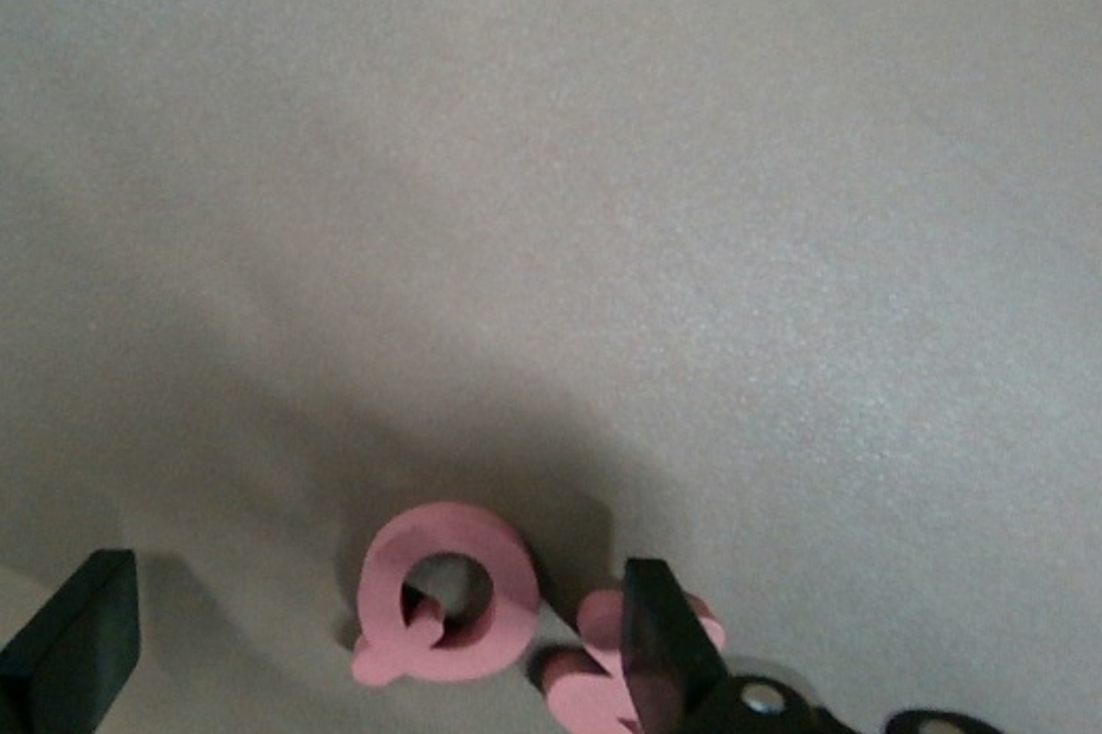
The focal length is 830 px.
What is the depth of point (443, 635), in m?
0.152
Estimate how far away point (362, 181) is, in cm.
14.1
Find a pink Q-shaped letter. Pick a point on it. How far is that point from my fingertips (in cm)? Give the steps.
Where the fingertips would meet: pixel (382, 597), depth ≈ 16.4 cm
Pink Q-shaped letter: pixel (401, 643), depth ≈ 14.7 cm
Ahead = object depth − fingertip depth = 14.7 − 16.4 = -1.7 cm
Right of the fingertips ≈ 0.4 cm
Down from the fingertips ≈ 0.2 cm
Total distance = √(ahead² + right² + down²) = √((-1.7)² + 0.4² + 0.2²) = 1.8 cm
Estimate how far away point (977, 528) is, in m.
0.151
